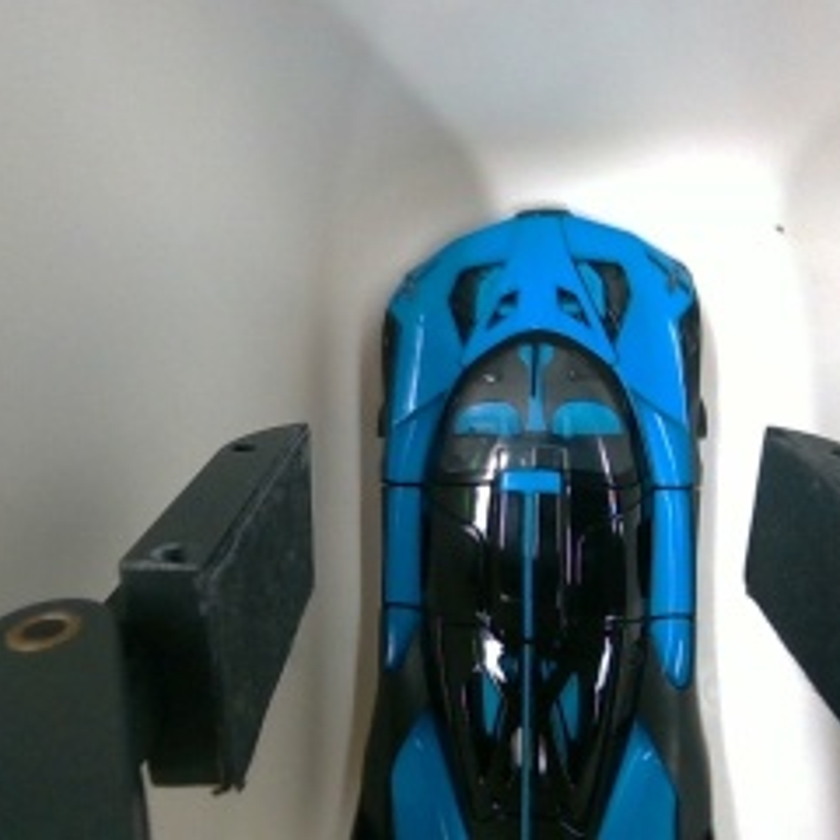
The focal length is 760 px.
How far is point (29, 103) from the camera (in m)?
0.217
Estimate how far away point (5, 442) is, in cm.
20.2
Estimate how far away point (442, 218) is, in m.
0.195
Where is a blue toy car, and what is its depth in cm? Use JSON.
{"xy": [537, 743], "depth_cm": 14.1}
